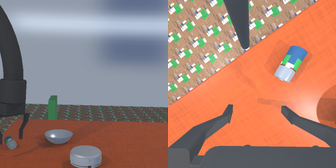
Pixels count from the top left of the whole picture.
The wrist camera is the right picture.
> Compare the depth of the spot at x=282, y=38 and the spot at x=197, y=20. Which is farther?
spot at x=197, y=20
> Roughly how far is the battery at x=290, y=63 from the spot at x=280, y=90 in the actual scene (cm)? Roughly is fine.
5
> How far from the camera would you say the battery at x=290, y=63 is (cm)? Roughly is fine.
14
